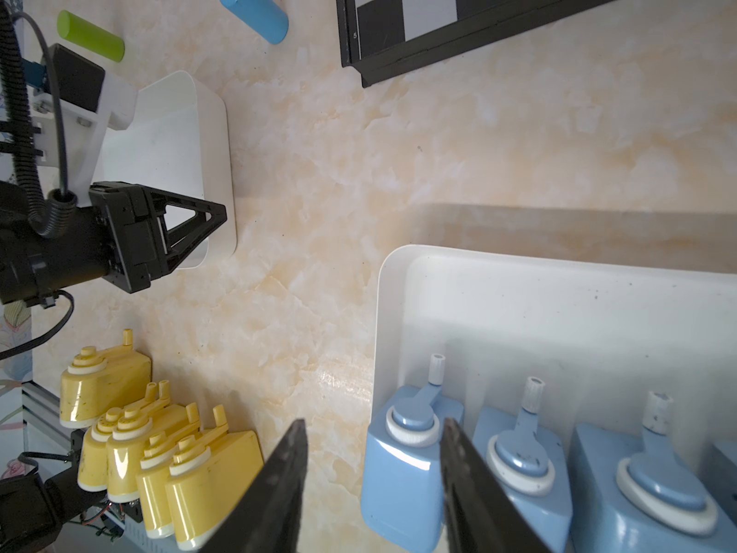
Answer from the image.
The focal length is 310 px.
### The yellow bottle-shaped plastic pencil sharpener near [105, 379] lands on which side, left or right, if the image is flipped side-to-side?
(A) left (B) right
B

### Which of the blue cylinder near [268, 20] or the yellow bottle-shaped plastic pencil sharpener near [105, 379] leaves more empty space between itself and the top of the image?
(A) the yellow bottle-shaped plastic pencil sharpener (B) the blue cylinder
A

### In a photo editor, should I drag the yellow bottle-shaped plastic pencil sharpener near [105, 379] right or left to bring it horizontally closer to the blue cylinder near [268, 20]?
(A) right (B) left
A

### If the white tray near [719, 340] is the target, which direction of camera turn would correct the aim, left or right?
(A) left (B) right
B

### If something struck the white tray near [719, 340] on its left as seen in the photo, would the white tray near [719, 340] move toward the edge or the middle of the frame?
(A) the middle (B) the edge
B

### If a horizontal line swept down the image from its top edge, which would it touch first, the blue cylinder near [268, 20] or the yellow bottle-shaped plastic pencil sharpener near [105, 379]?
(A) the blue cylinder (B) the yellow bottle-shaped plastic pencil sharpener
A

